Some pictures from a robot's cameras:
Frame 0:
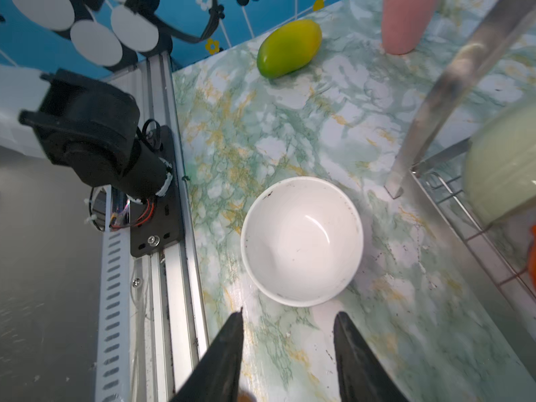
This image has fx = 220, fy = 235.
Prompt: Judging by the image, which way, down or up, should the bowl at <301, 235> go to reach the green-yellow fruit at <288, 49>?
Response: up

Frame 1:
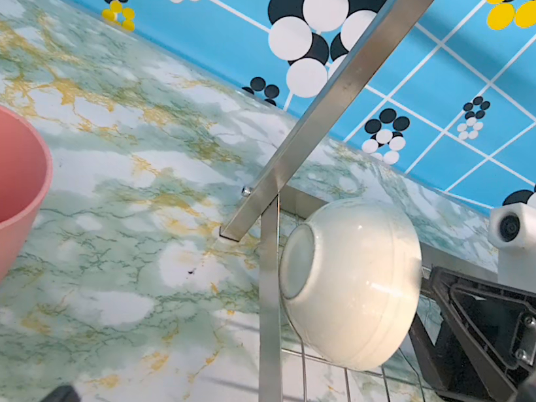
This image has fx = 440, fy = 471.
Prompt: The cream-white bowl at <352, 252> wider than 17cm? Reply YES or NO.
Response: NO

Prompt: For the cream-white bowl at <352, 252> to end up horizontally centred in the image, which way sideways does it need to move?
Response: left

